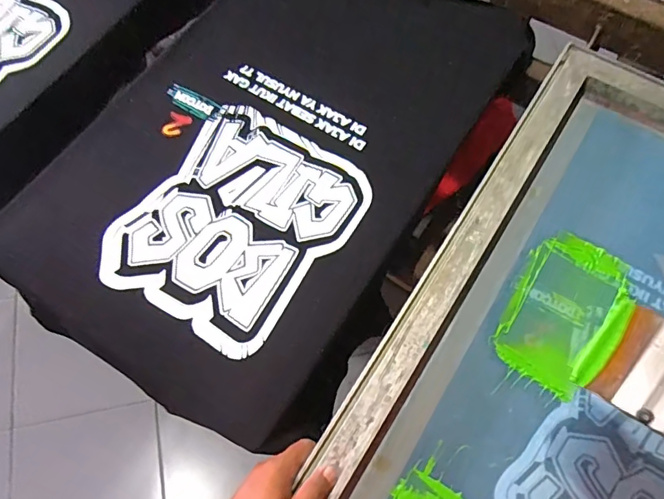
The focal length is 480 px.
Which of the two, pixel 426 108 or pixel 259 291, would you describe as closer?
pixel 259 291

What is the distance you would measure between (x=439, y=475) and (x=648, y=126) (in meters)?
0.483

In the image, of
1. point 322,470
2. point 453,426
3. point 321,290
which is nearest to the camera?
point 322,470

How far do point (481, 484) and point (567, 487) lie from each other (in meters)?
0.078

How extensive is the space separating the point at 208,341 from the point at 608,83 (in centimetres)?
55.2

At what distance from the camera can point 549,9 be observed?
0.662 metres

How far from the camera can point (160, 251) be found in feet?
1.740

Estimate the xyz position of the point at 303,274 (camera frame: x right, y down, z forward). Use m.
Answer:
(-0.032, 0.028, 0.522)

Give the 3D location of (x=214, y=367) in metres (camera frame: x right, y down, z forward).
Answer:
(-0.120, 0.120, 0.478)

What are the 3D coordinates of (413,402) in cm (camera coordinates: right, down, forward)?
(7.9, 15.0, 46.4)

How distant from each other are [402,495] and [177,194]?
40.0cm

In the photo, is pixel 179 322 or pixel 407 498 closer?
pixel 407 498

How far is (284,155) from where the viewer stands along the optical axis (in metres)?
0.586

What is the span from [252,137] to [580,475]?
0.501 metres

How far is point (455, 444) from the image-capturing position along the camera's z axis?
44.8cm

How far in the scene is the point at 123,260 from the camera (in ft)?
1.721

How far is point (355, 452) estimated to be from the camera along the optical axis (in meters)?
0.422

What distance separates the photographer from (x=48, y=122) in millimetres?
650

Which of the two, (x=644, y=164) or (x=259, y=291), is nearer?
(x=259, y=291)

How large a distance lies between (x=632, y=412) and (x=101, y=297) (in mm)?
506

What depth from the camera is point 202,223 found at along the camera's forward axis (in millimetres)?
546

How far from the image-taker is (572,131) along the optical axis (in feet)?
1.925

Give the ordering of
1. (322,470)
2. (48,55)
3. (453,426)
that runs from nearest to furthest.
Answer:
(322,470) < (453,426) < (48,55)
